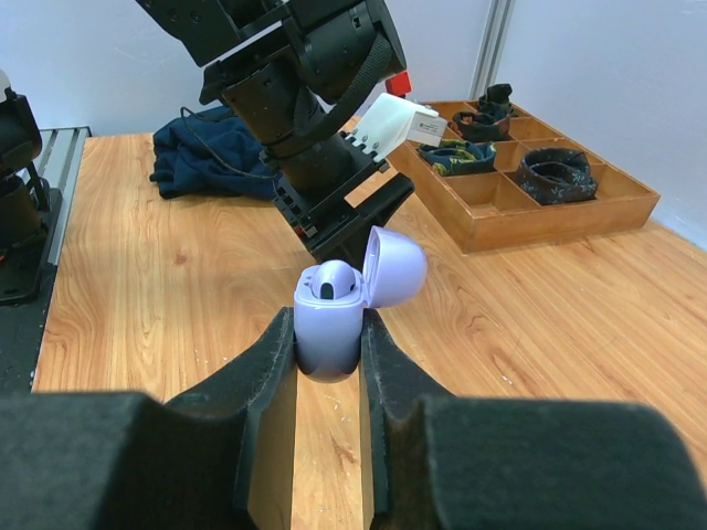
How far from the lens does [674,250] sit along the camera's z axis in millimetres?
515

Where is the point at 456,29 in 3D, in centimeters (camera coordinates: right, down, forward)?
(19.8, -43.3, 79.2)

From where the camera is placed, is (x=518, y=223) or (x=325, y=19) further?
(x=518, y=223)

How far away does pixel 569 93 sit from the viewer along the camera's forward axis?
2.271ft

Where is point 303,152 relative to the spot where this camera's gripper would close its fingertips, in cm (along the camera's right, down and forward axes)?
(-2.8, -10.0, 16.9)

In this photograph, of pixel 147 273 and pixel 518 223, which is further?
pixel 518 223

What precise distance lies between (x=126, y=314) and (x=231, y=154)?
0.232m

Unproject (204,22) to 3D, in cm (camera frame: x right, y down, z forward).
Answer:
(-8.6, -14.1, 25.1)

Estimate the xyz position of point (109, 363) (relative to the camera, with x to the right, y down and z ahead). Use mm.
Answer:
(-191, 81, 338)

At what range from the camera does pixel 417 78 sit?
82.2 centimetres

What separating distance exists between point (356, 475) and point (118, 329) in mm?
234

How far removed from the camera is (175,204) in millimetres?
522

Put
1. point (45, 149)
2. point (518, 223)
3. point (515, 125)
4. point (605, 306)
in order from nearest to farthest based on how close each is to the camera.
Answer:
point (605, 306) → point (518, 223) → point (45, 149) → point (515, 125)

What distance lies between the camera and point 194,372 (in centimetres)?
33.7

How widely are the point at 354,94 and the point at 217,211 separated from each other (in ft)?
0.976

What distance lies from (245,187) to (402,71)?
0.293 metres

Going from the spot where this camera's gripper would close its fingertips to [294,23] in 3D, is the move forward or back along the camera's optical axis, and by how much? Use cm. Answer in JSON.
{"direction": "forward", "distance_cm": 11.0}

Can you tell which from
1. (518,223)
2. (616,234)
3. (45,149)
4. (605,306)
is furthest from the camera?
(45,149)

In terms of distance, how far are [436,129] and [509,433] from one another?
35.8cm

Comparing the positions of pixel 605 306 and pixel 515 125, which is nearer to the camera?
pixel 605 306

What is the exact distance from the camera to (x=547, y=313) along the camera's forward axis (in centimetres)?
41.6

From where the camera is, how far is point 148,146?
0.643 meters

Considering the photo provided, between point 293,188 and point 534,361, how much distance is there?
253 mm

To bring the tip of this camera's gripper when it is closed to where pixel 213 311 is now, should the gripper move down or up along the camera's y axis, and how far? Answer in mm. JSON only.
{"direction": "down", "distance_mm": 26}

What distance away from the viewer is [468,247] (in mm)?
478

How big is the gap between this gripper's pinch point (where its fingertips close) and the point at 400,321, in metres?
0.253

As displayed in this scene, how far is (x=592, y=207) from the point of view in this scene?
495mm
